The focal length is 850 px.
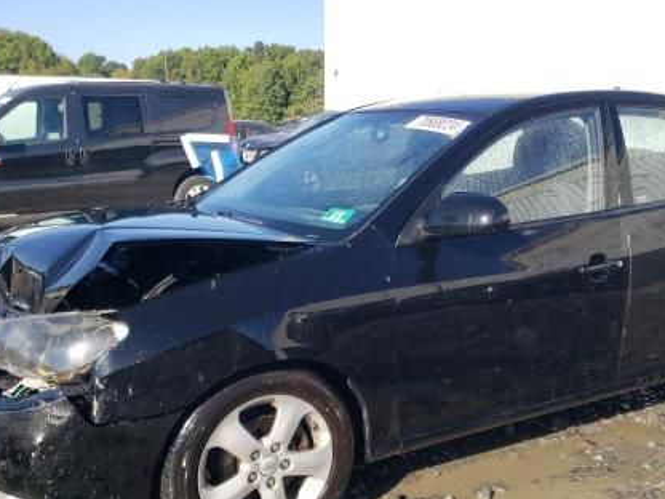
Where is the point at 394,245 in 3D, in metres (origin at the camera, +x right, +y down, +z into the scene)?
(0.24, -0.01, 3.23)

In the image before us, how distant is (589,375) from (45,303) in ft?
7.48

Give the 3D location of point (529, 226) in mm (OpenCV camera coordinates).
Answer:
(829, -98, 3528)

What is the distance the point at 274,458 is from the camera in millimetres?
2989

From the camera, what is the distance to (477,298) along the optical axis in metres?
3.33

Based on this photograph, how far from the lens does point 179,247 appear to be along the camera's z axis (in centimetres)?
300

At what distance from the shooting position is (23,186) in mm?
10557

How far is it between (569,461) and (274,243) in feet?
5.85

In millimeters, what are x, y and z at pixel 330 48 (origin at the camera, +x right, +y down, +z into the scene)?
(-56, -6741, 29093)

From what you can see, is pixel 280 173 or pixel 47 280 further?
pixel 280 173

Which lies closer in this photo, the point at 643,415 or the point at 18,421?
the point at 18,421

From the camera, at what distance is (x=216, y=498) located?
2903mm

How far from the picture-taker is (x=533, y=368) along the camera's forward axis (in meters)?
3.52

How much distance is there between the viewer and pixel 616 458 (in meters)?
3.86

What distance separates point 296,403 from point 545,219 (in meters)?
1.37

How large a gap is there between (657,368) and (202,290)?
231 centimetres

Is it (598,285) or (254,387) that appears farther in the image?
(598,285)

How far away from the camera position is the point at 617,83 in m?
17.2

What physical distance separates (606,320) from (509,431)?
84 centimetres

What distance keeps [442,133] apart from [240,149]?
7364 mm

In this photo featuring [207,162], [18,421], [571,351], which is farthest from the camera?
[207,162]

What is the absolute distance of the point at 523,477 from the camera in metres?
3.65

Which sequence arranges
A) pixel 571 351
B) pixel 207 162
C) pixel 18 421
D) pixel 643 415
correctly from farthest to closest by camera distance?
pixel 207 162 > pixel 643 415 > pixel 571 351 > pixel 18 421
